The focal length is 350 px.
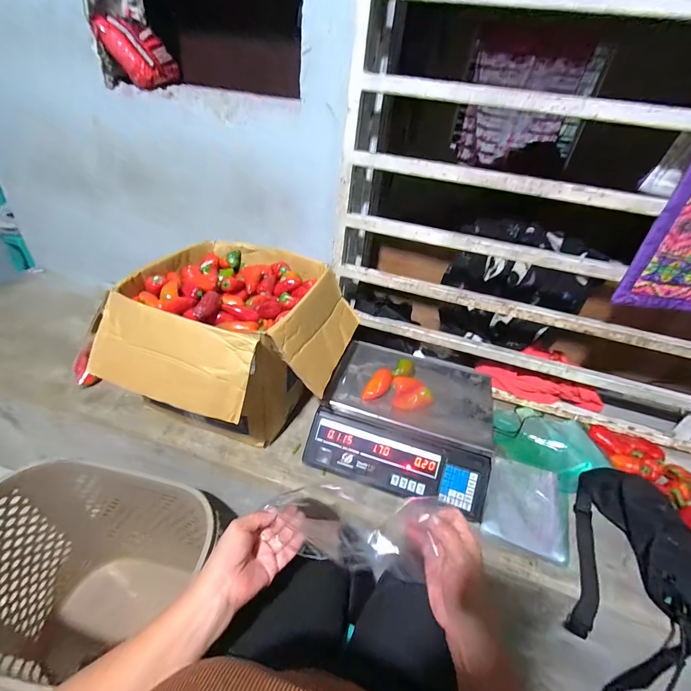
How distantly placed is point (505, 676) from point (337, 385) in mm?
477

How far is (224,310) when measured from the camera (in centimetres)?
67.3

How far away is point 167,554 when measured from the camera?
0.921m

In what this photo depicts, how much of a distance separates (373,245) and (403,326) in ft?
0.907

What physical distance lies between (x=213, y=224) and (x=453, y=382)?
814 millimetres

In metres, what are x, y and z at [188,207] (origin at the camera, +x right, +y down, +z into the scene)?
(-0.470, -0.414, 1.027)

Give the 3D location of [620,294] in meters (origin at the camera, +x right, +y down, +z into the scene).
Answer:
(0.499, -0.092, 0.636)

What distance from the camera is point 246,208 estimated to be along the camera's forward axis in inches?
35.04

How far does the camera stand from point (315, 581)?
1.660ft

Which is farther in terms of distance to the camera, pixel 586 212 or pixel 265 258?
pixel 586 212

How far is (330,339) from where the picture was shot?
0.696m

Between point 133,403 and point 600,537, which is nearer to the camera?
point 600,537

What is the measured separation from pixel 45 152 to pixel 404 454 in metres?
1.326

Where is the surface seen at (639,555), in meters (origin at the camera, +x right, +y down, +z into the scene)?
(0.483, 0.345, 0.586)

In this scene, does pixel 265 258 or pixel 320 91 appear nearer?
pixel 320 91

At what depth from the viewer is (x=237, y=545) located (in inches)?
15.54

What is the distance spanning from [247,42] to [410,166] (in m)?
0.725

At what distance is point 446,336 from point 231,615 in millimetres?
682

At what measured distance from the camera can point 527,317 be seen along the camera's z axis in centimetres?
74.8

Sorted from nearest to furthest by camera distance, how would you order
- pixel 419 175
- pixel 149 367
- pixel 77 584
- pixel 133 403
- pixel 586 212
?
pixel 149 367 < pixel 419 175 < pixel 133 403 < pixel 77 584 < pixel 586 212

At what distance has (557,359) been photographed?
2.863 ft

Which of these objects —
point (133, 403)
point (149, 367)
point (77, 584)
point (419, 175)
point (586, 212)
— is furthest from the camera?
point (586, 212)

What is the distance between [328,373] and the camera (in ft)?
2.134
